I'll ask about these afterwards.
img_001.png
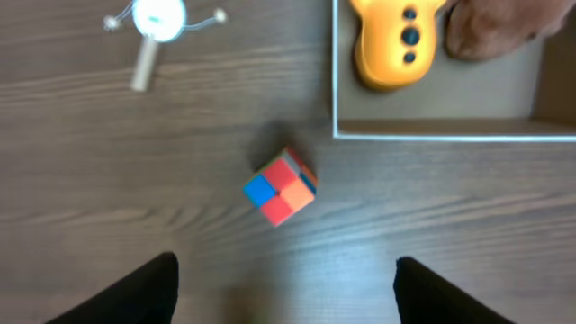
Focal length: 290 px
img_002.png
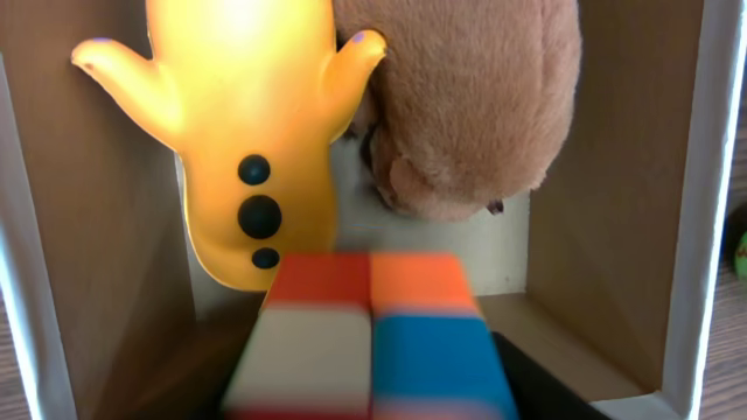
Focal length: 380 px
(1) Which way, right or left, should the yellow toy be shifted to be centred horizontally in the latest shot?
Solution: right
